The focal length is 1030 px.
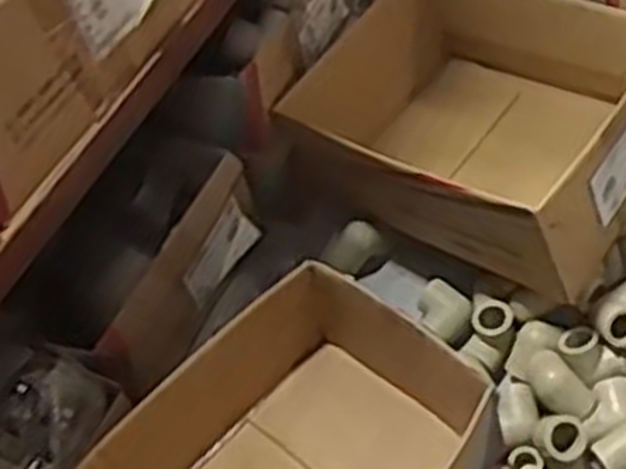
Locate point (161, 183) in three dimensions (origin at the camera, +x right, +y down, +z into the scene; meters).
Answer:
(-0.130, -0.047, 0.946)

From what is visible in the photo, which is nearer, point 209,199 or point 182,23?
point 182,23

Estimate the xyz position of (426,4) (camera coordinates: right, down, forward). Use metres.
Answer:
(0.113, -0.230, 1.011)

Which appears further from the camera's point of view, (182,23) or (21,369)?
(21,369)

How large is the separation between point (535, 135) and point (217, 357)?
0.358m

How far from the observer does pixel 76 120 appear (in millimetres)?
655

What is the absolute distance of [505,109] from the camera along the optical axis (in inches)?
38.82

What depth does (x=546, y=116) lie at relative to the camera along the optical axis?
3.129 ft

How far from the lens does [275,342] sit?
0.846 meters

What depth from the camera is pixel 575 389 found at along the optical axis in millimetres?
805

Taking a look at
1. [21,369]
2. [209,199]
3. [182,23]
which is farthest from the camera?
[209,199]

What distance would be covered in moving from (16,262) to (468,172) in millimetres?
460

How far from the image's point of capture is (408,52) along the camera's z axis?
101.9cm

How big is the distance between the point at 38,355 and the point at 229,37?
316mm

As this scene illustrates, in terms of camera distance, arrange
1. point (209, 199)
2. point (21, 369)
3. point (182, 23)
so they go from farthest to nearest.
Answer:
point (209, 199) → point (21, 369) → point (182, 23)

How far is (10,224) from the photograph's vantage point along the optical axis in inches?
24.85

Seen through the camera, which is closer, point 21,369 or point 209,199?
point 21,369

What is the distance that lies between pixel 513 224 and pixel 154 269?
292 mm

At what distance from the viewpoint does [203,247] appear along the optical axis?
916 millimetres

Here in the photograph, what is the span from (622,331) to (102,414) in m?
0.396

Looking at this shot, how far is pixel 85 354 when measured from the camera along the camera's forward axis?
820 mm

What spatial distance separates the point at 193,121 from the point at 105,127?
0.272 meters

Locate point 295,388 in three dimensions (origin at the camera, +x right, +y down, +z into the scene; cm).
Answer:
(-1.1, 12.4, 87.5)
